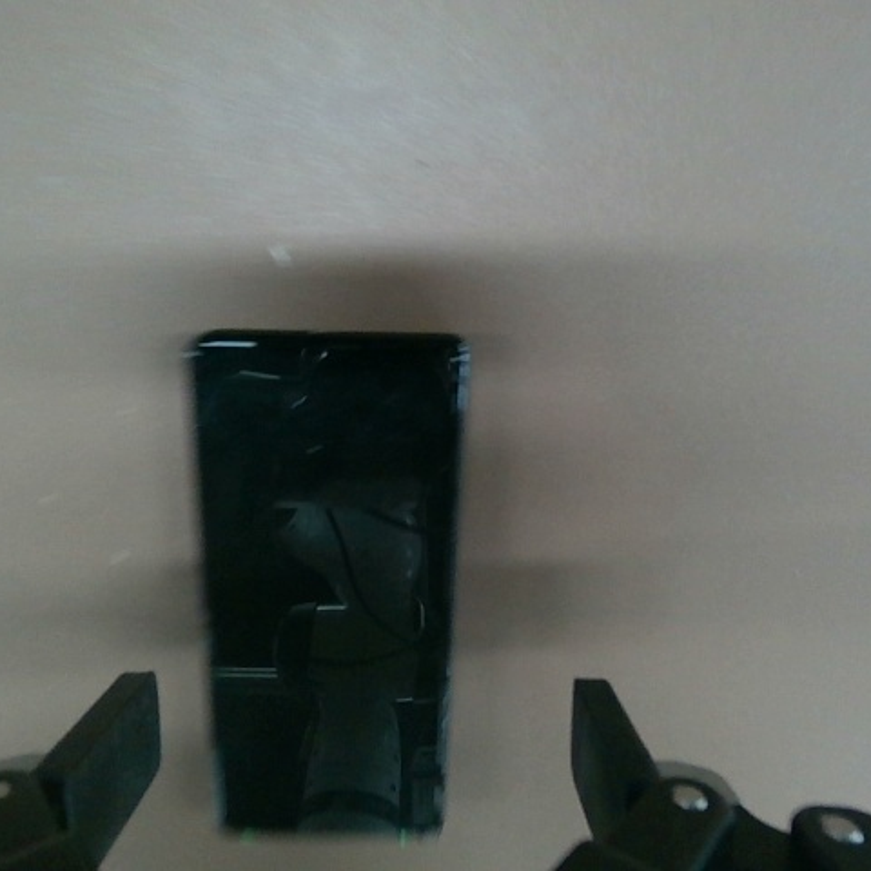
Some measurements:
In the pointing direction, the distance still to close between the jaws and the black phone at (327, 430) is one centimetre.
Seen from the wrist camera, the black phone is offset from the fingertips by one centimetre left.
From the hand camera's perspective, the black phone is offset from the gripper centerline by six centimetres up.
